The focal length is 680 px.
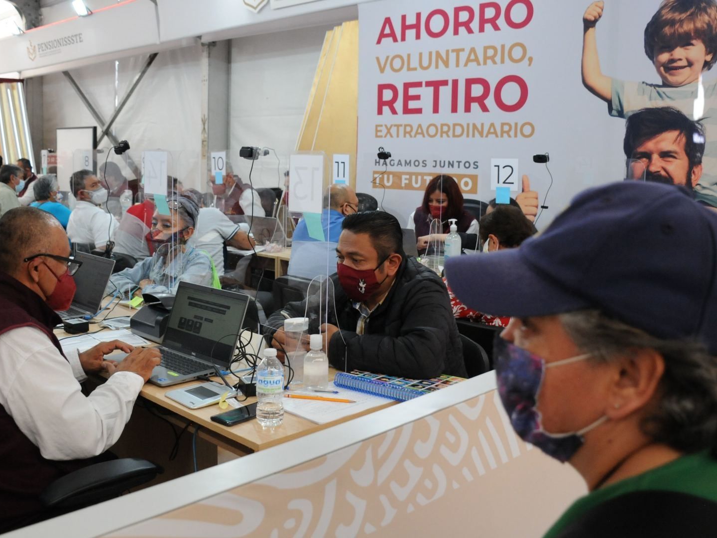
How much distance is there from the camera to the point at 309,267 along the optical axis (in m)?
3.64

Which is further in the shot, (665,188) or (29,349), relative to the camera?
(29,349)

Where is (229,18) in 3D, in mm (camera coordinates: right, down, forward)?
(-1507, -2920, 7820)

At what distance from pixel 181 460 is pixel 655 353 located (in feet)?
8.96

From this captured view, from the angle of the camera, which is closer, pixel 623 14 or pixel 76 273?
pixel 76 273

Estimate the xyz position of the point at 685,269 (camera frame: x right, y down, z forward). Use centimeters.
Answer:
(33, 0, 70)

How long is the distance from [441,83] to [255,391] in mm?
4618

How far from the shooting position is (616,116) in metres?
5.30

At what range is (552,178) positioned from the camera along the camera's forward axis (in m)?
5.63

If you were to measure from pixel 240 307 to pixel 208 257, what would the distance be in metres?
1.54

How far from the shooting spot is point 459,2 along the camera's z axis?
6086 millimetres

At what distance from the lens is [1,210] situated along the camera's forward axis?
752cm

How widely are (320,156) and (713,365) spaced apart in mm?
2212

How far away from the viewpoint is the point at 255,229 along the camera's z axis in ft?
21.1

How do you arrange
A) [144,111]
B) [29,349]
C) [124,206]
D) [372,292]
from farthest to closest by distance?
[144,111] → [124,206] → [372,292] → [29,349]

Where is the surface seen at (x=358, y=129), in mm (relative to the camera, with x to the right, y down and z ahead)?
(-6, -1434, 6973)

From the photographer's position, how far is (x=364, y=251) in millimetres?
2543

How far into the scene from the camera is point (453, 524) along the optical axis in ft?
4.61

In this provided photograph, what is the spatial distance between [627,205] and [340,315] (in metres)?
2.13

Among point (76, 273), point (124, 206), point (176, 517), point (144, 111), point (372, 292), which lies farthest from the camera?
point (144, 111)

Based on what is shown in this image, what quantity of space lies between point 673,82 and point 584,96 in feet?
2.08

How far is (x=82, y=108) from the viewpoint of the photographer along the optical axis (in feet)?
36.9

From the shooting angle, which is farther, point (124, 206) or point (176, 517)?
point (124, 206)
